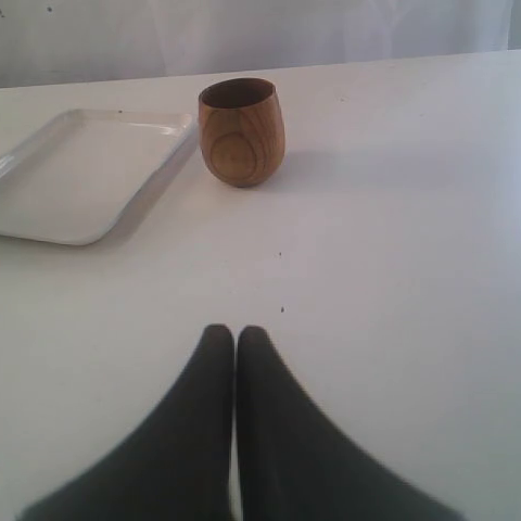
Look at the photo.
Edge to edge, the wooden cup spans seven centimetres.
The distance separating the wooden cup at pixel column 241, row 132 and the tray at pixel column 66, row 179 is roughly twenty centimetres.
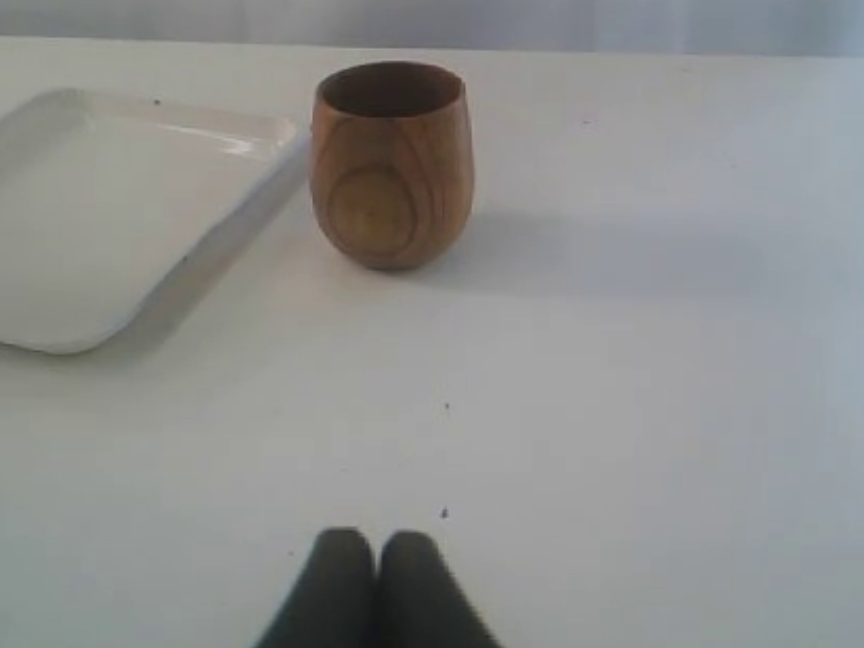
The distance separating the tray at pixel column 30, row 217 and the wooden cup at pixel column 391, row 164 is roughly twenty-one centimetres.
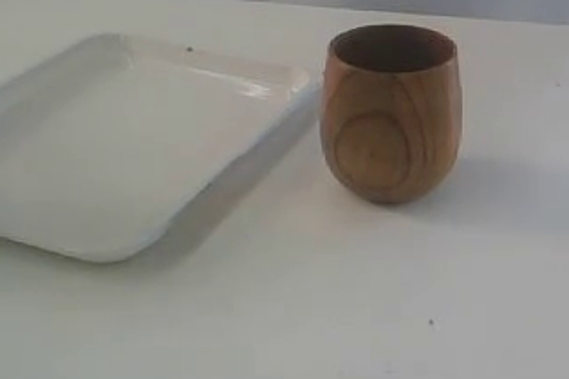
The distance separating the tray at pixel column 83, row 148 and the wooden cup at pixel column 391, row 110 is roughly twenty centimetres.
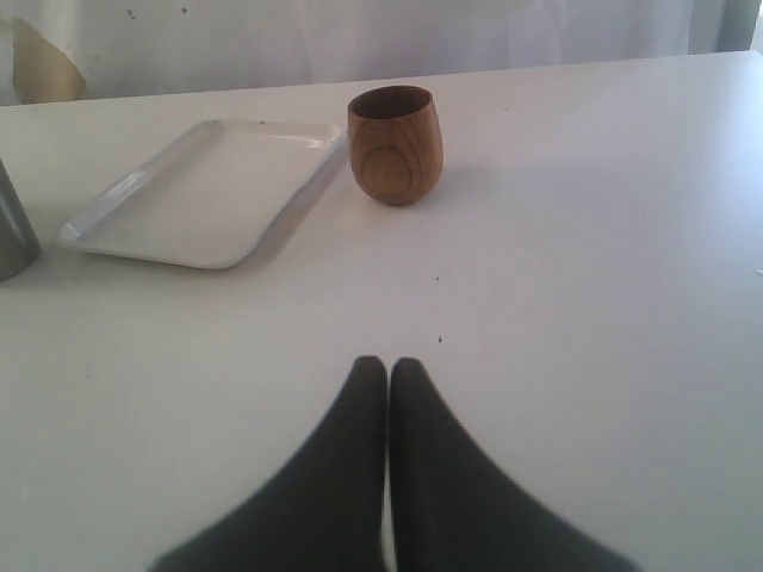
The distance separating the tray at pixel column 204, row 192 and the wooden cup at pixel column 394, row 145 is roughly twenty centimetres.
